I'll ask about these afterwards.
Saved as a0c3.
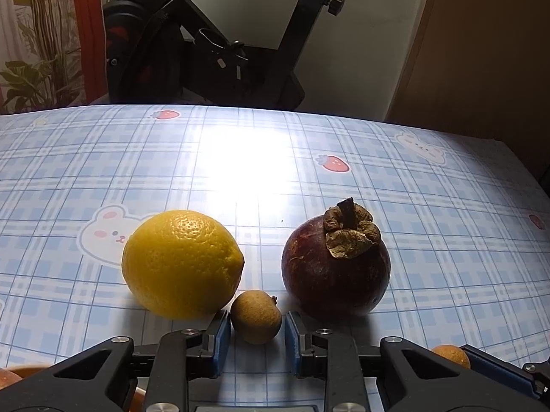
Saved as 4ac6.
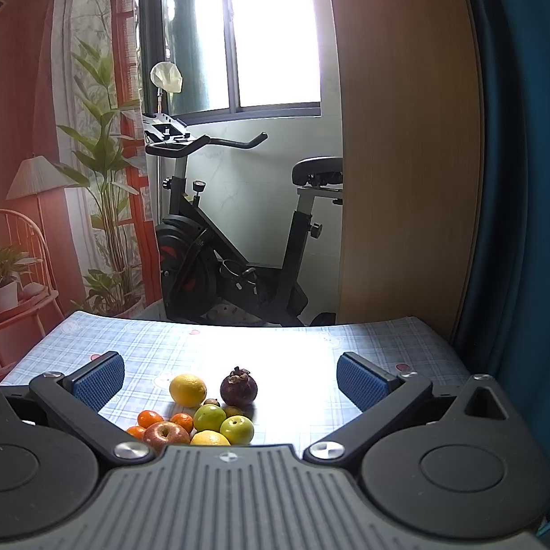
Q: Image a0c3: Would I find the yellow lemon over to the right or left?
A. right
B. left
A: B
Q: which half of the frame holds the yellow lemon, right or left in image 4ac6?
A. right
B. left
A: B
